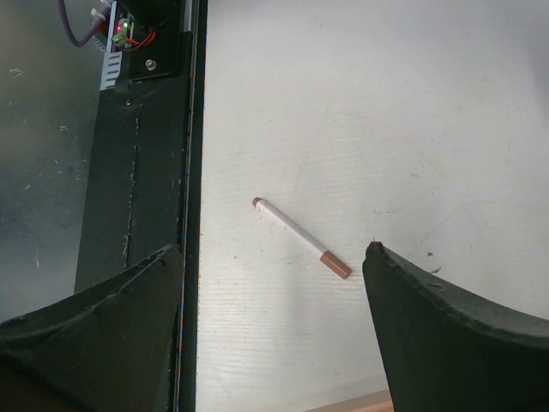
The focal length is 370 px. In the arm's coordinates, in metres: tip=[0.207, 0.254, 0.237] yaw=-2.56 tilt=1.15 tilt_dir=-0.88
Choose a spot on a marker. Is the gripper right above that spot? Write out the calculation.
Marker: pixel (263, 206)
Going straight down, the gripper lands at: (330, 284)
Gap right in the image ≈ -0.065 m
Gap up in the image ≈ 0.080 m
Image right, in the arm's axes = (cos(yaw), sin(yaw)) = (cos(-2.56), sin(-2.56)) = (-0.836, -0.549)
Image up, in the arm's axes = (-sin(yaw), cos(yaw)) = (0.549, -0.836)
Move = gap right · image right + gap up · image up = -0.065 · (-0.836, -0.549) + 0.080 · (0.549, -0.836) = (0.098, -0.031) m
New position = tip + move = (0.207, 0.254) + (0.098, -0.031) = (0.305, 0.223) m
Distance to move = √(0.098² + (-0.031)²) = 0.103 m
Lined up (within 0.02 m)? 0.103 ≥ 0.02, so no
